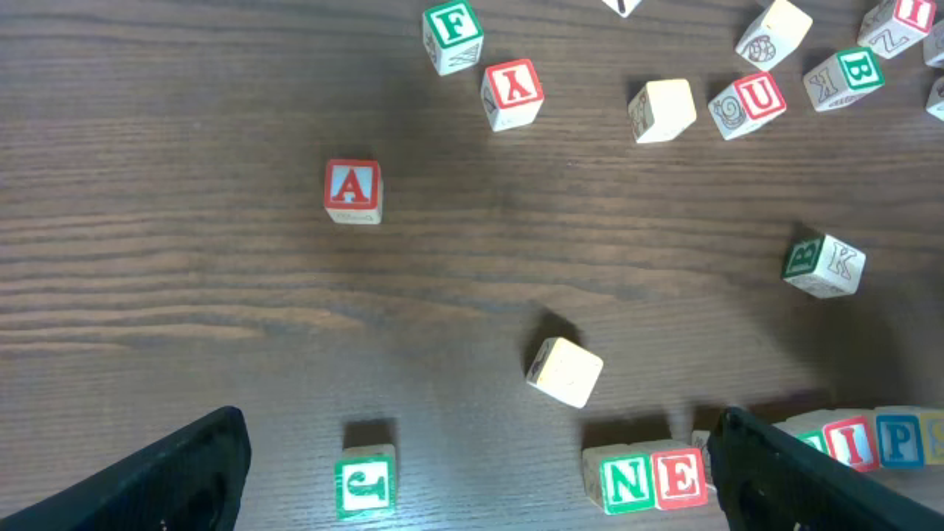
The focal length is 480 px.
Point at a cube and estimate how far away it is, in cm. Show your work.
Pixel: (453, 36)
Edge pixels: (425, 45), (481, 27)
Span in the image = sqrt((481 - 425)^2 + (45 - 27)^2) = 59 px
Actual span ≈ 3.8 cm
Depth = focal length * actual span / span in the image = 480 * 3.8 / 59 = 30.9 cm
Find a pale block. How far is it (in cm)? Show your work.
Pixel: (664, 102)
Edge pixels: (631, 116), (693, 104)
Span in the image = sqrt((693 - 631)^2 + (116 - 104)^2) = 63 px
Actual span ≈ 4.0 cm
Depth = focal length * actual span / span in the image = 480 * 4.0 / 63 = 30.5 cm
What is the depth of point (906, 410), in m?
0.290
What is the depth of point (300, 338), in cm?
28.5
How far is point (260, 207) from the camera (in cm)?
29.7
